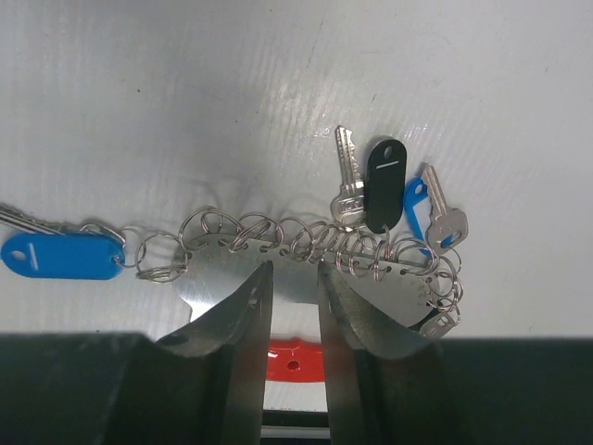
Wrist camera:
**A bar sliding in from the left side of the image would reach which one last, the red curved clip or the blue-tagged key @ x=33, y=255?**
the red curved clip

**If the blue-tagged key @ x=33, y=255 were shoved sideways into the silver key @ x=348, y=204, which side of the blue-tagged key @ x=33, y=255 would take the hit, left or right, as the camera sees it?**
right

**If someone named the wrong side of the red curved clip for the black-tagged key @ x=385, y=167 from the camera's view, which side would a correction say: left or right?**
right

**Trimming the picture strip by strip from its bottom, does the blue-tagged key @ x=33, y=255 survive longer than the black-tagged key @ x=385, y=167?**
no

